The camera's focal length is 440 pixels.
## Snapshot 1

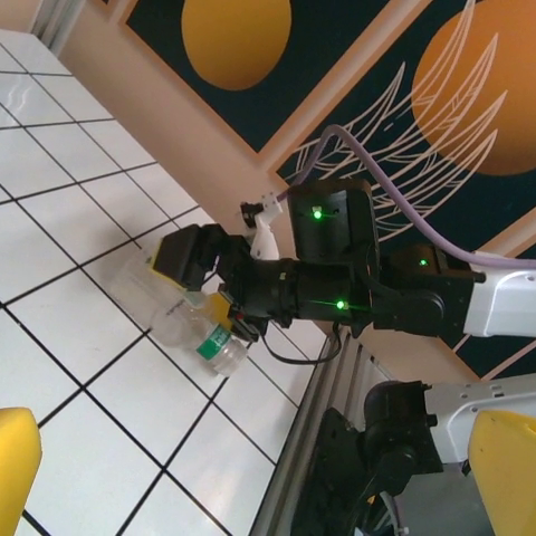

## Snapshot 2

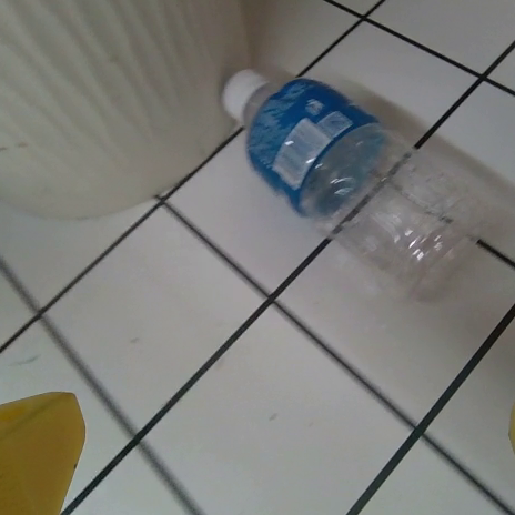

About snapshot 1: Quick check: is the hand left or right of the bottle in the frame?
right
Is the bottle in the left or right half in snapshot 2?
right
